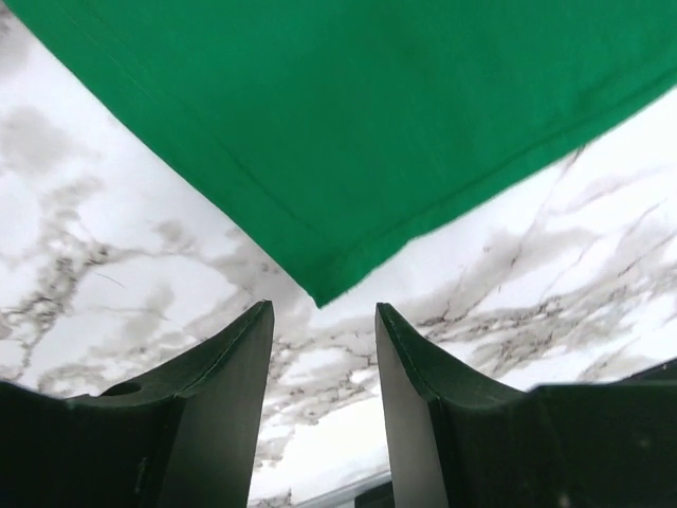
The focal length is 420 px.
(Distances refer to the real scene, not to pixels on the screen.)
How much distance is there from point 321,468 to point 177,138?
0.229 meters

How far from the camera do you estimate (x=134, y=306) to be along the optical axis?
0.660 feet

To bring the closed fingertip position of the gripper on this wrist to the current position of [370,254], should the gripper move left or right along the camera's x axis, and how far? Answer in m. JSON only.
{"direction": "right", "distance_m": 0.019}

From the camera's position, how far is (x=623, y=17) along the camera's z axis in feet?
0.435

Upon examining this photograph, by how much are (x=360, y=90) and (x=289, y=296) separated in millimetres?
99

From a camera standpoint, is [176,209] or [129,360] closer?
[176,209]

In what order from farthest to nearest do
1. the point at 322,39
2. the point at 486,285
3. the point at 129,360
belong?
the point at 129,360
the point at 486,285
the point at 322,39

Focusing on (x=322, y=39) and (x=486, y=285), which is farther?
(x=486, y=285)

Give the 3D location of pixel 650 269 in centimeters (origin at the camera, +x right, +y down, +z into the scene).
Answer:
(14.3, 0.5, 18.9)

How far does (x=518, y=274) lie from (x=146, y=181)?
167 mm

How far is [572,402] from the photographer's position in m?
0.033

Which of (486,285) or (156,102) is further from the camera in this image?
(486,285)

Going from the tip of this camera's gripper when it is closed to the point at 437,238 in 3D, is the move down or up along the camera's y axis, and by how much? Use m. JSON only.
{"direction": "up", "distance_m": 0.028}

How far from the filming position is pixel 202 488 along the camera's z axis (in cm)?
7.2

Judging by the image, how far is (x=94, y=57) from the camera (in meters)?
0.139

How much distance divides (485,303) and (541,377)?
6.8 cm

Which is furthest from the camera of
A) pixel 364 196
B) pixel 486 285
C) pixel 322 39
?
pixel 486 285

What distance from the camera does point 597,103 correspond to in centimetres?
14.7

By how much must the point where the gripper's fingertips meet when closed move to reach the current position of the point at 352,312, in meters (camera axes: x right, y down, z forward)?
(0.012, 0.008, 0.054)

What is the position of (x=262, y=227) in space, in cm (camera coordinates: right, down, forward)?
(-3.3, -1.4, 17.6)

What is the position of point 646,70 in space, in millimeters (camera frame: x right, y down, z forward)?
(105, -65, 141)

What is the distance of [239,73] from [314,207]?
0.057 meters

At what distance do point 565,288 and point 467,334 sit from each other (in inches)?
2.03

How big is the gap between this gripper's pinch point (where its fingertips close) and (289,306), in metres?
0.055

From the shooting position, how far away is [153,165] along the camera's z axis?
162 millimetres

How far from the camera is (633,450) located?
0.031m

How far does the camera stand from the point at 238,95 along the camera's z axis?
14.6 centimetres
